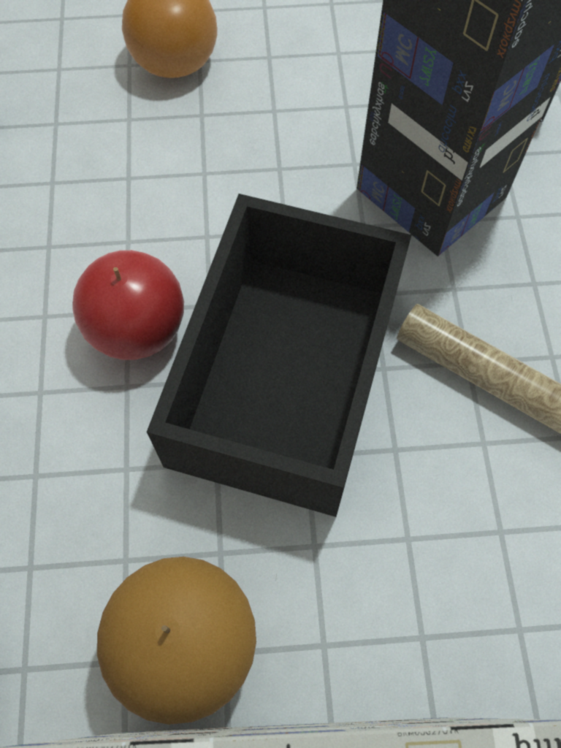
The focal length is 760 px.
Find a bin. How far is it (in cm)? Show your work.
Position in the image: (280, 354)
Endpoints: (237, 488), (311, 211)
Span in the image = √((311 - 237)² + (488 - 211)²) = 287 px
Real span ≈ 16.4 cm
Distance = focal length · real span / span in the image = 760 · 16.4 / 287 = 43.4 cm
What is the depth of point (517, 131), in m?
0.434
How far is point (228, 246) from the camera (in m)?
0.430
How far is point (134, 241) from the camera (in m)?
0.504
